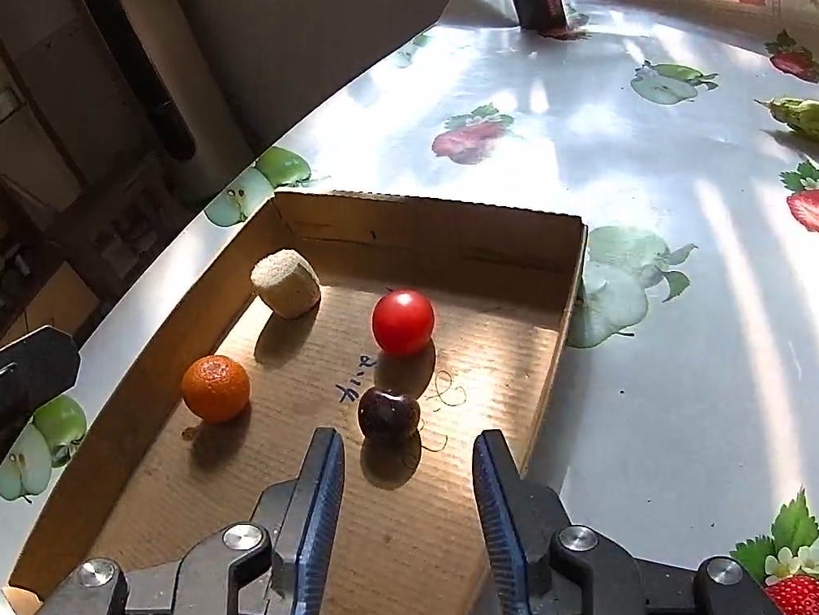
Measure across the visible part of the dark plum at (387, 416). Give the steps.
Physical size ~ 2.6 cm
Opposite edges: (357, 409), (418, 424)
Apparent size = sqrt((418 - 357)**2 + (424 - 409)**2) = 63 px
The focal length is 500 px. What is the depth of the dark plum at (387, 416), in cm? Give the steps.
Distance = focal length * physical size / apparent size = 500 * 2.6 / 63 = 20.6 cm
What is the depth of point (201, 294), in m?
0.28
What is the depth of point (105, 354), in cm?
28.6
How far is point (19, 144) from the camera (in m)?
1.32
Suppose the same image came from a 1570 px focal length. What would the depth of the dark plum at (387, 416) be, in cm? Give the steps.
Distance = focal length * physical size / apparent size = 1570 * 2.6 / 63 = 64.8 cm
